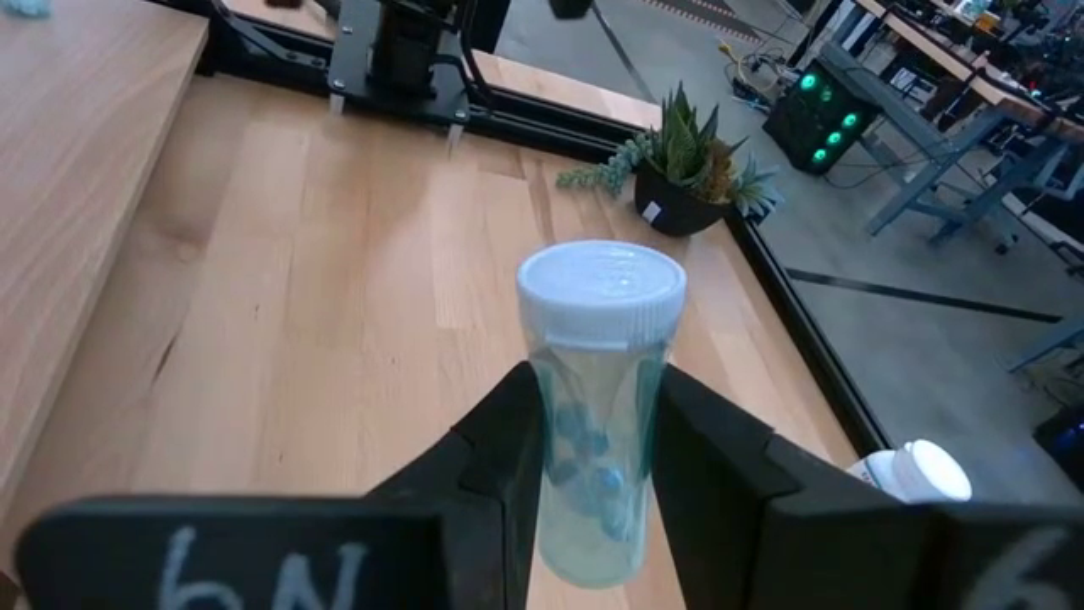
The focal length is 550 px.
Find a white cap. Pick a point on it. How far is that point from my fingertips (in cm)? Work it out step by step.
Where the fingertips would meet: at (597, 391), depth ≈ 10.9 cm
White cap: at (600, 287), depth ≈ 8.3 cm
Ahead = object depth - fingertip depth = 8.3 - 10.9 = -2.6 cm
Right of the fingertips ≈ -0.2 cm
Down from the fingertips ≈ -2.0 cm
Straight-line distance = √(ahead² + right² + down²) = √((-2.6)² + (-0.2)² + (-2.0)²) = 3.3 cm
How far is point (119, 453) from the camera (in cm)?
24.3
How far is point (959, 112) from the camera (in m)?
2.888
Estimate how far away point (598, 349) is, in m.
0.083
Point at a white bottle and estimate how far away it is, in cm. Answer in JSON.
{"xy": [917, 473], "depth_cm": 32.6}
